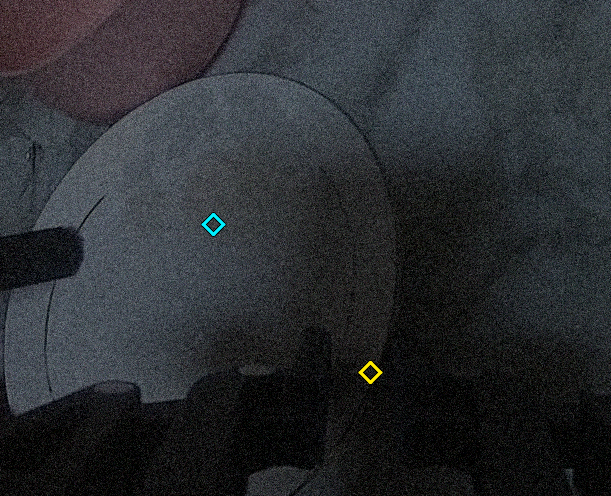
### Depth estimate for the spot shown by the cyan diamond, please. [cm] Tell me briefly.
Close to 21.7 centimeters.

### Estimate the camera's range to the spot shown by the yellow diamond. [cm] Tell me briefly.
Approximately 16.7 centimeters.

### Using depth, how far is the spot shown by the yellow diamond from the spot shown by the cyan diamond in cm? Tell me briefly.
roughly 8.0 centimeters

